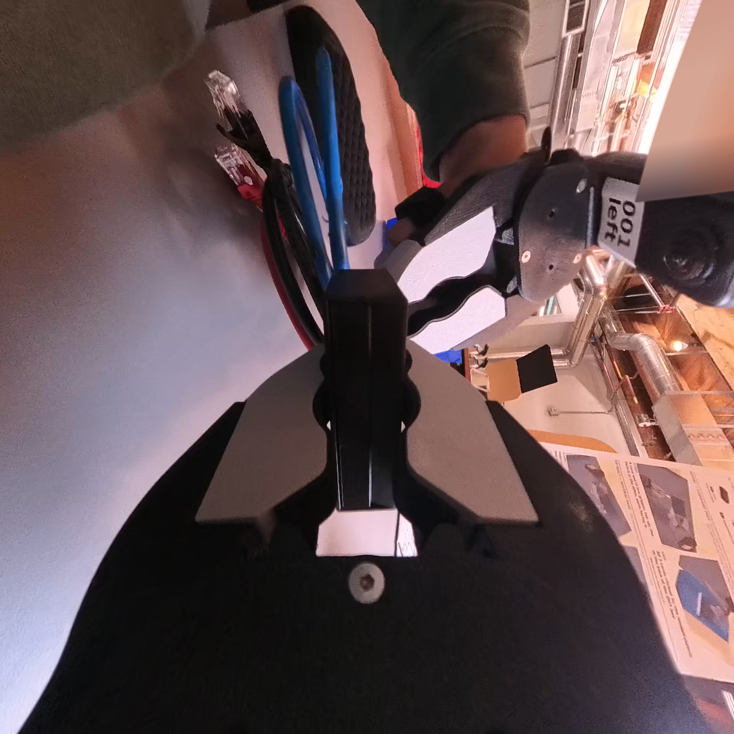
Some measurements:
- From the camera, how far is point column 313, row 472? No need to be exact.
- It's about 0.07 meters away.
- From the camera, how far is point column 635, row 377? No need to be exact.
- It's about 3.95 meters away.
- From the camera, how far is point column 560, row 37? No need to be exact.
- It's about 4.43 meters away.
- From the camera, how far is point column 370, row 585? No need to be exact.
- It's about 0.05 meters away.
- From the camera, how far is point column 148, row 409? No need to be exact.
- It's about 0.12 meters away.
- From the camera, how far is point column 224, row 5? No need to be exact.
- It's about 0.17 meters away.
